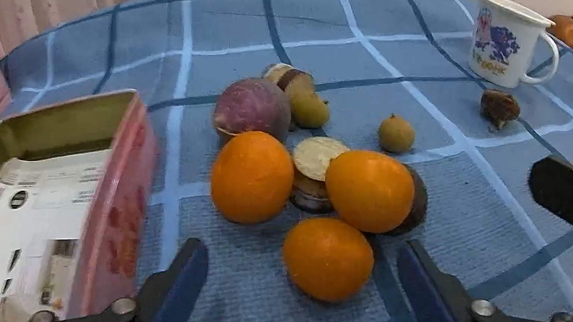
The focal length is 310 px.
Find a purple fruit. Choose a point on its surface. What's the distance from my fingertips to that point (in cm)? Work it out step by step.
Where the fingertips would meet: pixel (300, 242), depth ~ 13.1 cm
Purple fruit: pixel (252, 109), depth ~ 17.6 cm
Ahead = object depth - fingertip depth = 17.6 - 13.1 = 4.5 cm
Right of the fingertips ~ -2.7 cm
Down from the fingertips ~ -6.5 cm
Total distance = sqrt(ahead**2 + right**2 + down**2) = sqrt(4.5**2 + (-2.7)**2 + (-6.5)**2) = 8.4 cm
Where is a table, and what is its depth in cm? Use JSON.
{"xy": [399, 36], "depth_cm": 37.2}
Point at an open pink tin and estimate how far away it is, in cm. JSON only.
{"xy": [116, 213], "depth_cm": 12.7}
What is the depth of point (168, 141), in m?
0.211
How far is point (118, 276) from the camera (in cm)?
11.7
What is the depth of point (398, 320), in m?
0.124
